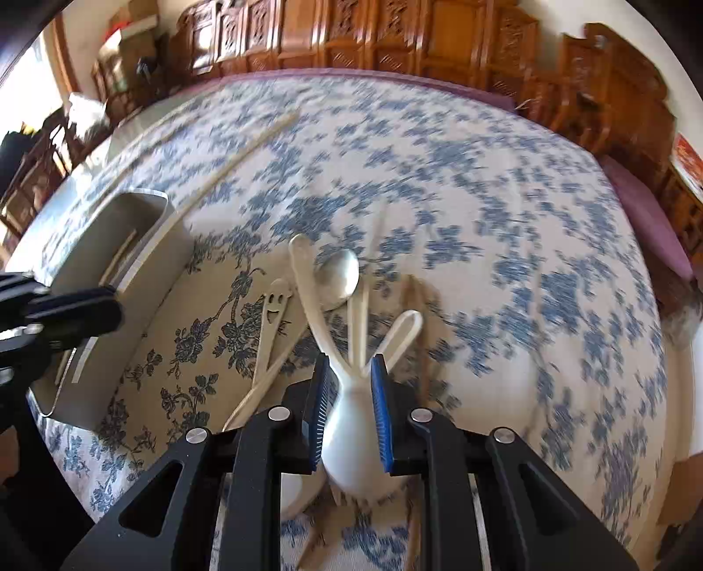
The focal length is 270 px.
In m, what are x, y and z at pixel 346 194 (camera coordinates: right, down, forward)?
(-0.003, -0.093, 0.236)

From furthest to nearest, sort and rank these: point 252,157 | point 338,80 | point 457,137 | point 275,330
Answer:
point 338,80, point 457,137, point 252,157, point 275,330

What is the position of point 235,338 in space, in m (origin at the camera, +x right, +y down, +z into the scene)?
(-0.076, 0.028, 0.169)

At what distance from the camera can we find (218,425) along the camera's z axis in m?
0.139

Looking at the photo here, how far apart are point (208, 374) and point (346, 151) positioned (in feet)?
0.861

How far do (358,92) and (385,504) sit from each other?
56.8 centimetres

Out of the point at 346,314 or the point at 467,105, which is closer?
the point at 346,314

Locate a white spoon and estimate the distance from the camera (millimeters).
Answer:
[351,443], 112 millimeters

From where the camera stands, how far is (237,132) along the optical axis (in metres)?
0.327

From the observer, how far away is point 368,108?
1.149ft

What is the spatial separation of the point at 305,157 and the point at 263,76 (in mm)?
1145

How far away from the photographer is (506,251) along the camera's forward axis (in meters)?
0.202

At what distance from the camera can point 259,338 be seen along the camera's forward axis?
0.167 metres

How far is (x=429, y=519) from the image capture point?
41mm

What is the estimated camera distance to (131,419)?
0.135m

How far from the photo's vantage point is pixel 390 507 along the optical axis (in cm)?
11.5

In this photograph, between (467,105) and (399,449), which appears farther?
(467,105)

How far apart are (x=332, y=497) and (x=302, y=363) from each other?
0.084 metres
